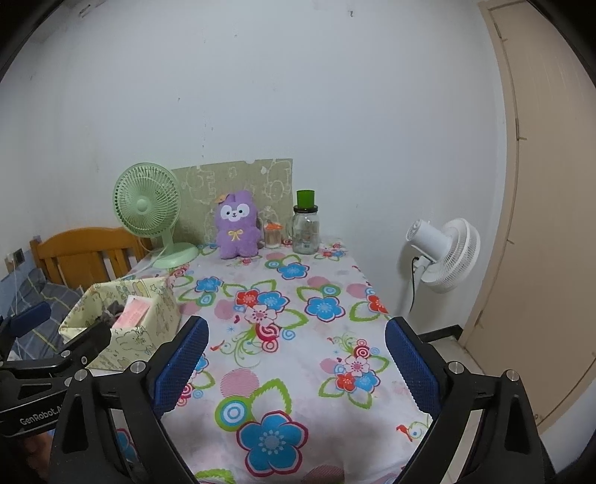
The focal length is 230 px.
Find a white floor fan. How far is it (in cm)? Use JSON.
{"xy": [447, 251], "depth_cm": 67.5}
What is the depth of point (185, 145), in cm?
65.6
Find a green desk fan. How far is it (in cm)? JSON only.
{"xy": [145, 197], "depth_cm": 49.9}
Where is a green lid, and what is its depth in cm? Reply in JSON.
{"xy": [305, 197], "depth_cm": 64.2}
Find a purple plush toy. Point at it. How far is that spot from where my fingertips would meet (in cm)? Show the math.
Where the fingertips would meet: at (298, 318), depth ≈ 12.9 cm
Purple plush toy: at (238, 234), depth ≈ 66.8 cm
Forward = object depth − fingertip depth = 66.8 − 12.9 = 53.9 cm
Right of the fingertips ≈ -17.2 cm
Down from the fingertips ≈ -9.8 cm
Straight-line distance = √(forward² + right² + down²) = √(53.9² + (-17.2)² + (-9.8)²) = 57.4 cm
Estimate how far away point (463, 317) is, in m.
1.125
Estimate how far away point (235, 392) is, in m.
0.276
